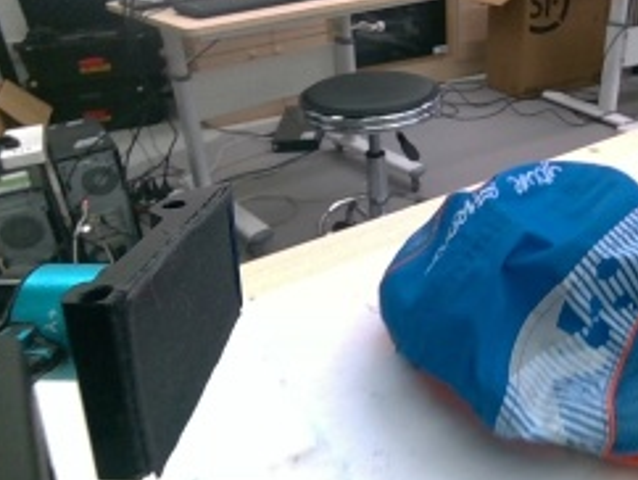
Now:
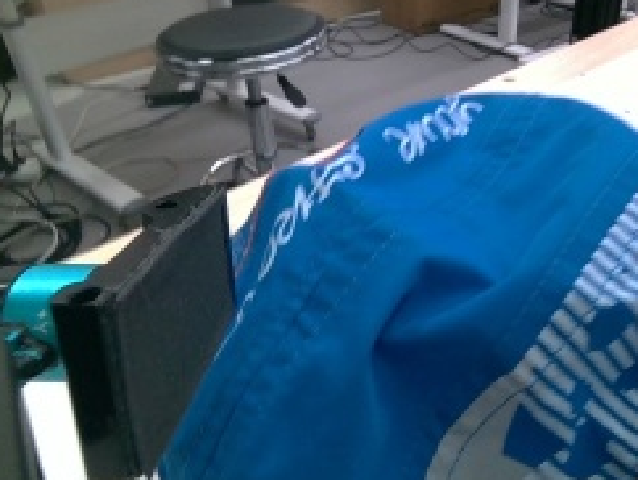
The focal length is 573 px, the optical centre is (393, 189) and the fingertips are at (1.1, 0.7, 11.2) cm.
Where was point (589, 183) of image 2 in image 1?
[605, 212]
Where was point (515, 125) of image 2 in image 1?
[579, 179]
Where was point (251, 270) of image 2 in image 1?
[441, 236]
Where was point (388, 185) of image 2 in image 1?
[509, 202]
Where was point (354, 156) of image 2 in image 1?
[493, 188]
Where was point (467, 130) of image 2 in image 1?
[552, 181]
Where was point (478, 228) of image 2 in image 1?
[550, 226]
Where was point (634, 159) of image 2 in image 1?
[632, 198]
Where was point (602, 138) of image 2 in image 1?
[619, 187]
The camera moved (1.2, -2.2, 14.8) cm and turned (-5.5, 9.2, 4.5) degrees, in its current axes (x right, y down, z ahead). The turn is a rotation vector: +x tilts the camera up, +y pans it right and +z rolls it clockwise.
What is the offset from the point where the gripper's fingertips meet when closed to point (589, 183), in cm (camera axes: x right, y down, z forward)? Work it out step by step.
In image 1: (605, 212)
Lens distortion: small
Without the rotation = (605, 212) rotated by (5.5, -9.2, -4.5) degrees = (505, 145)
Shift in x = 505 - 589 = -84 px
Pixels from centre = 505 - 393 = 112 px
Depth = (focal length * move right - pixels from centre * move ahead) / shift = (573 * 1.2 - 112 * 14.8) / (-84) = (687.6 - 1657.6) / (-84) = -970 / (-84) = 11.5 cm
Right of the camera = (x - centre x) * depth / focal length = (589 - 393) * 11.5 / 573 = 3.9 cm
Down from the camera = (y - centre y) * depth / focal length = (183 - 189) * 11.5 / 573 = -0.1 cm
Offset = (right, down, depth) - fingertips = (3.9, -0.1, 11.5) - (1.1, 0.7, 11.2) = (2.8, -0.8, 0.3) cm
If I closed now, would that point be between the fingertips? maybe
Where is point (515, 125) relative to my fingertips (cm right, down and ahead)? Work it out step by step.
In image 1: (579, 179)
Lens distortion: small, but the point shifts too little to triangulate reliably
Estimated depth ~ 15.5 cm
Right of the camera = (x - centre x) * depth / focal length = (515 - 393) * 15.5 / 573 = 3.3 cm
Down from the camera = (y - centre y) * depth / focal length = (125 - 189) * 15.5 / 573 = -1.7 cm
Offset = (right, down, depth) - fingertips = (3.3, -1.7, 15.5) - (1.1, 0.7, 11.2) = (2.2, -2.4, 4.3) cm
If I closed now, would that point be between the fingertips? no
